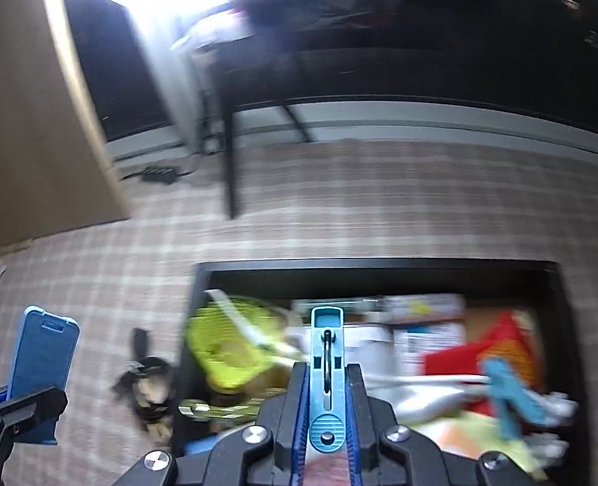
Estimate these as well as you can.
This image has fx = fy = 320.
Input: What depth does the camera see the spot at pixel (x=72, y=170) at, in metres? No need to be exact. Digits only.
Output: 0.34
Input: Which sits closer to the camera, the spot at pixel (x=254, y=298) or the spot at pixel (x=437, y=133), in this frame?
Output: spot at pixel (x=254, y=298)
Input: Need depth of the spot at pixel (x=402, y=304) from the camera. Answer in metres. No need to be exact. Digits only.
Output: 0.25
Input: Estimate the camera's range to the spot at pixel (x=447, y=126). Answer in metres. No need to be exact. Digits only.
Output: 0.38
